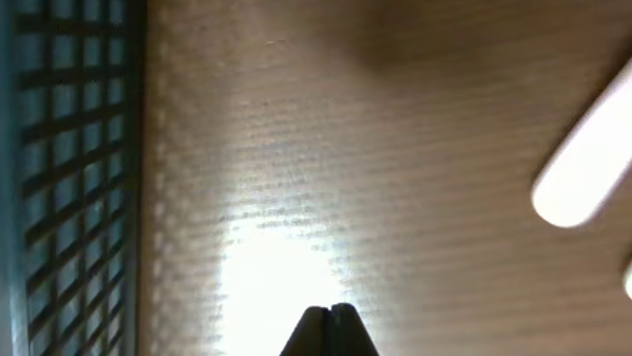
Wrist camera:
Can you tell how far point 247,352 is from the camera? about 19.7 cm
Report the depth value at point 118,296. about 16.4 cm
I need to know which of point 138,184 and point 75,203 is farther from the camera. point 138,184
